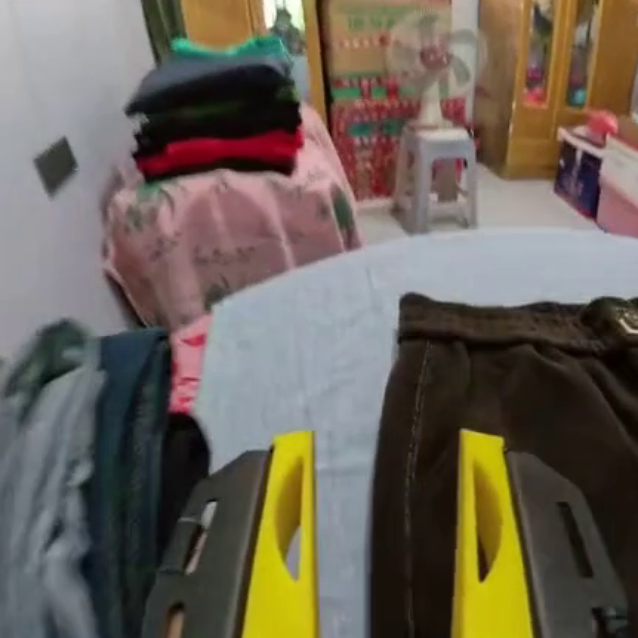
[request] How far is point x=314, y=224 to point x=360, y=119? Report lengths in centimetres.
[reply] Roughly 170.2 centimetres in a straight line.
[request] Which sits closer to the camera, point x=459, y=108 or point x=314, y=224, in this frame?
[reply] Point x=314, y=224, I think.
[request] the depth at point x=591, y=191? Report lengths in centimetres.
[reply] Roughly 220.9 centimetres.
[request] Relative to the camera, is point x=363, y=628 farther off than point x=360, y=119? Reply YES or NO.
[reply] NO.
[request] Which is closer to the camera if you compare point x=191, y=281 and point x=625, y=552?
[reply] Point x=625, y=552 is closer to the camera.
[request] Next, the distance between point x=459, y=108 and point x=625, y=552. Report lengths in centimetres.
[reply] About 268.1 centimetres, straight-line.
